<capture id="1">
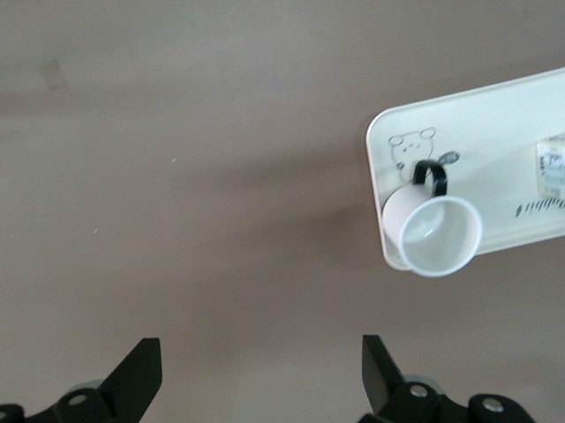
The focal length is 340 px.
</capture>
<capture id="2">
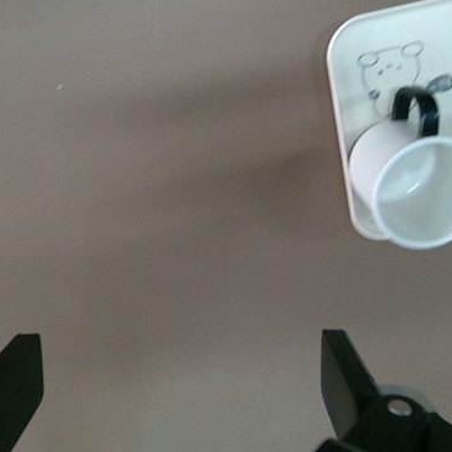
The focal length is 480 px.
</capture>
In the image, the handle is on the right.
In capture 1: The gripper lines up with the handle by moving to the right.
